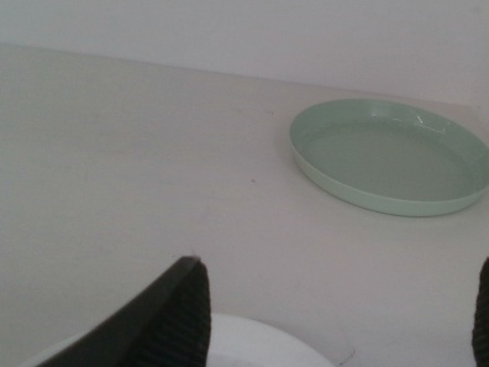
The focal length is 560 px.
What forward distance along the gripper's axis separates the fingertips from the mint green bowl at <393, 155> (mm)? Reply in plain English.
The mint green bowl at <393, 155> lies ahead of the gripper tips, along the gripper axis, by 394mm.

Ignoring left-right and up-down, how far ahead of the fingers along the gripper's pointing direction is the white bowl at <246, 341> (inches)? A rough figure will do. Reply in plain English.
The white bowl at <246, 341> lies ahead of the gripper tips, along the gripper axis, by 6in.

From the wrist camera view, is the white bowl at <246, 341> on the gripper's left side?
Yep.

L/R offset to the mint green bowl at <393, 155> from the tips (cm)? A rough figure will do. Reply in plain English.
Laterally, the mint green bowl at <393, 155> lies away from the gripper tips by 6cm to the right.

